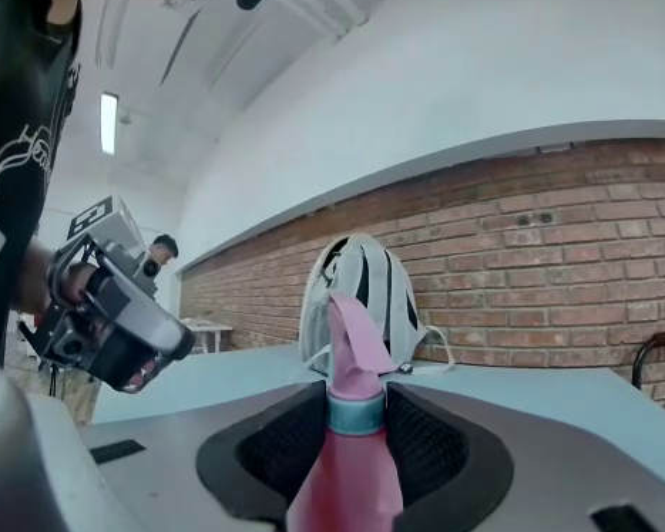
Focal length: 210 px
**Tell me which of the spot at pixel <483, 350> and the spot at pixel <218, 298> sits nearer to the lens.**
The spot at pixel <483, 350>

**What's nearer the camera in this picture, the spot at pixel <313, 105> or the spot at pixel <536, 188>?**
The spot at pixel <536, 188>

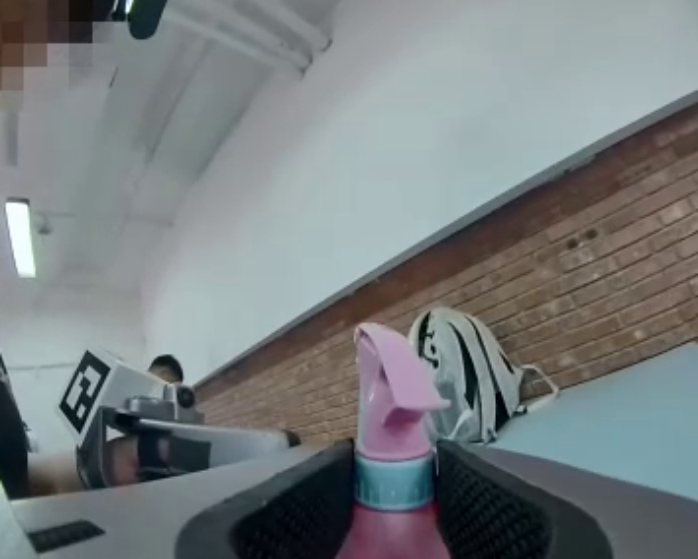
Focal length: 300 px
**Tell me which of the spot at pixel <250, 123> and the spot at pixel <470, 168> sits nearer to the lens.**
The spot at pixel <470, 168>

**What's nearer the camera in this picture, the spot at pixel <400, 311> or the spot at pixel <183, 239>?**
The spot at pixel <400, 311>

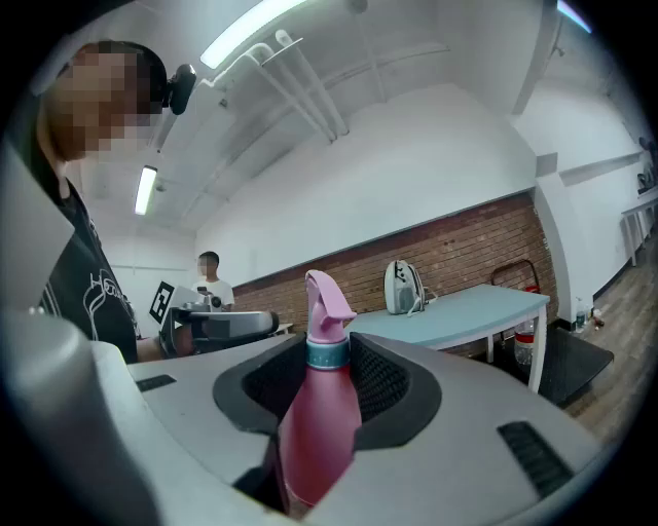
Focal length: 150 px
**Tell me which of the spot at pixel <359, 146> and the spot at pixel <348, 354> sits nearer to the lens.**
The spot at pixel <348, 354>

**What's nearer the camera in this picture, the spot at pixel <256, 284> or the spot at pixel <444, 151>?**
The spot at pixel <444, 151>

